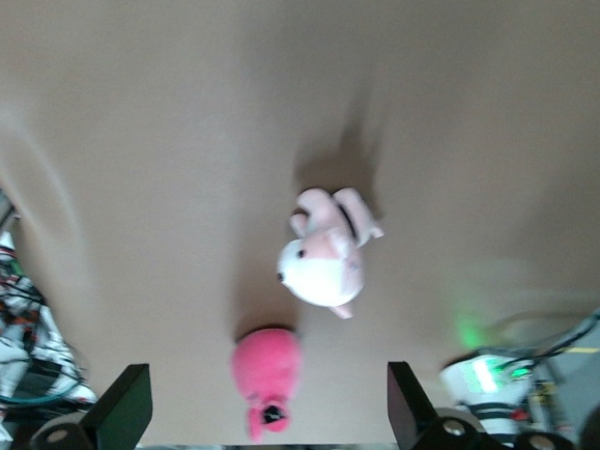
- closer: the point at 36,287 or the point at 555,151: The point at 555,151
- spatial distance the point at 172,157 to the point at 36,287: 0.433 m
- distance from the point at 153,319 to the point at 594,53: 0.856 m
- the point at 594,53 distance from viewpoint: 0.481 m
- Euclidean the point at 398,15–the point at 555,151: 0.326 m
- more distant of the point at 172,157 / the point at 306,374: The point at 306,374
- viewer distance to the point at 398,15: 0.439 m
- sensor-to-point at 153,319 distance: 0.841 m
